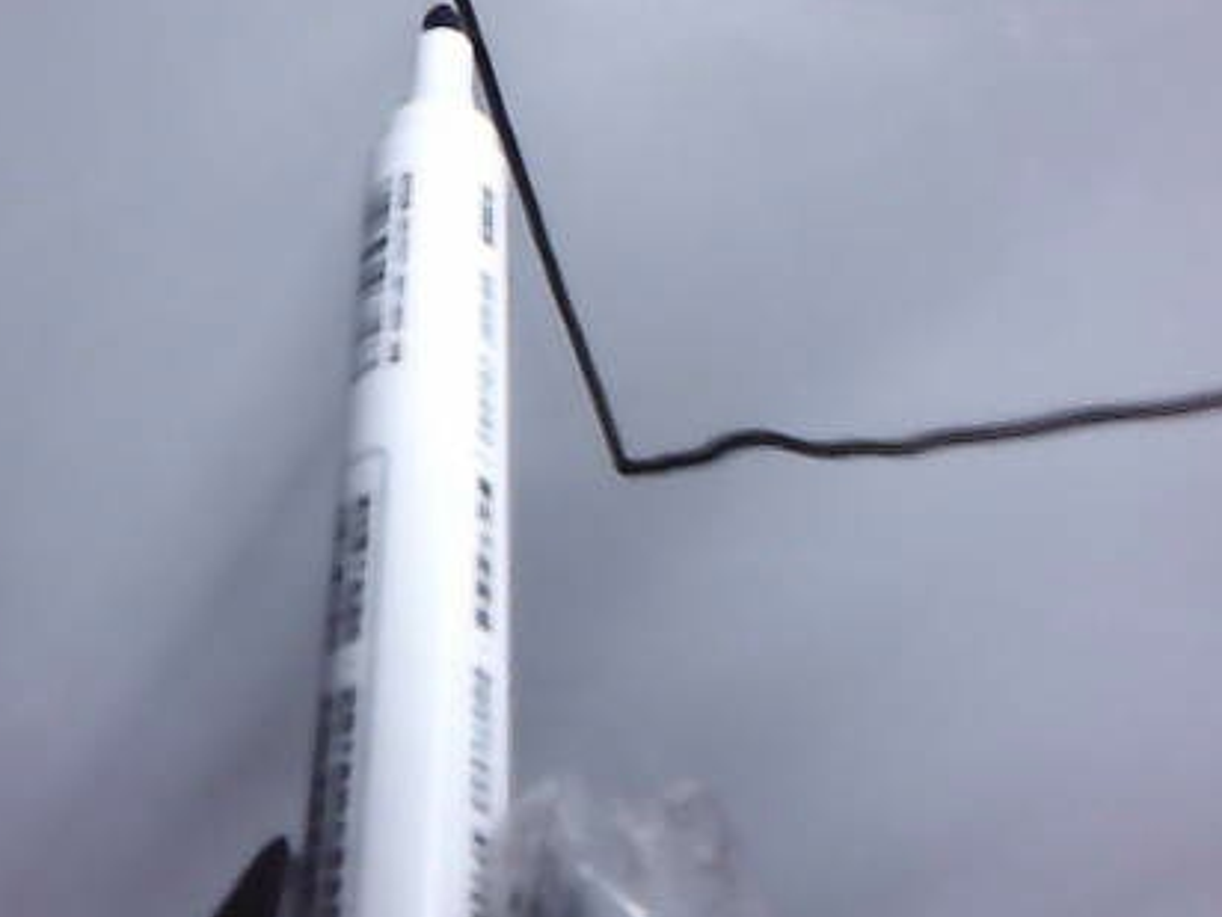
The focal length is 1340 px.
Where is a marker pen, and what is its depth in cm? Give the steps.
Location: (419, 583)
Endpoints: (335, 530), (509, 550)
Size in pixels = √((509 - 335)² + (550 - 530)²) = 175 px
Physical size ≈ 1.4 cm
Distance = focal length · physical size / size in pixels = 1340 · 1.4 / 175 = 10.7 cm
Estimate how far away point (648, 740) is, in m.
0.21
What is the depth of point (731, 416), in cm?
18.0
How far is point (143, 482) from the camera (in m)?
0.24
